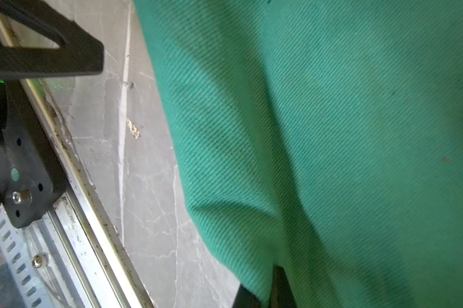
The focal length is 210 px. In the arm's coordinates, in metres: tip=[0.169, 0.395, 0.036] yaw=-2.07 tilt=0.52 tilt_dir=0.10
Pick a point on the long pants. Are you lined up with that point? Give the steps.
Long pants: pixel (376, 132)
Spot straight below the gripper: (272, 250)
Gap right in the picture ~ 0.050 m
Gap up in the picture ~ 0.061 m
Picture right, in the arm's axes = (cos(yaw), sin(yaw)) = (cos(-2.07), sin(-2.07)) = (-0.479, -0.878)
Picture up, in the arm's axes = (-sin(yaw), cos(yaw)) = (0.878, -0.479)
Move = gap right * picture right + gap up * picture up = 0.050 * (-0.479, -0.878) + 0.061 * (0.878, -0.479) = (0.030, -0.073) m
Target = tip + move = (0.169, 0.395) + (0.030, -0.073) = (0.199, 0.322) m
Distance to move = sqrt(0.030**2 + (-0.073)**2) = 0.079 m
Lined up (within 0.02 m)? 0.079 >= 0.02, so no
